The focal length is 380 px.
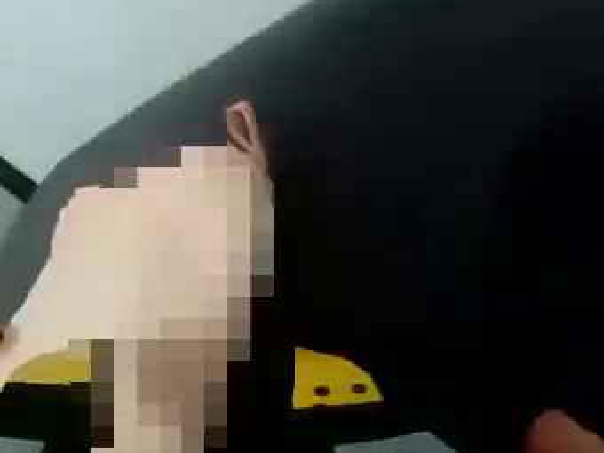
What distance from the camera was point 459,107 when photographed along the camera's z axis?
0.15 metres

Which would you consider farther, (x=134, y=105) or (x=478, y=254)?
(x=134, y=105)

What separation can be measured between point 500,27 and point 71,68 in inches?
20.84

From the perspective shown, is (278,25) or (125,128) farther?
(125,128)

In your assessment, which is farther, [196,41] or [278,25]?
[196,41]

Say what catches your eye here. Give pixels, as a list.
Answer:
- small loop tag [240, 127]

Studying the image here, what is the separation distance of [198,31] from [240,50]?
0.07 m

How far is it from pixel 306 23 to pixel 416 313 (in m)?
0.27

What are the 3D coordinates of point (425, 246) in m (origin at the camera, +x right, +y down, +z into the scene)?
(0.044, 0.008, 0.128)

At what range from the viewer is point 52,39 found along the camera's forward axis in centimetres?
38.3

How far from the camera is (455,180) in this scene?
0.13m

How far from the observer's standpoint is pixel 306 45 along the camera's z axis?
0.27m

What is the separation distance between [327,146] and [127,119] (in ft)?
1.33

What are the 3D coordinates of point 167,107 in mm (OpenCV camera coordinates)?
(-150, -136, 392)

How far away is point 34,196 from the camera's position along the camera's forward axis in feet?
2.07

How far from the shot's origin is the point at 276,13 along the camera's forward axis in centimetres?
34.6

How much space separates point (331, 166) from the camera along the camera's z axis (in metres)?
0.18

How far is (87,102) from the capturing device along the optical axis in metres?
0.49
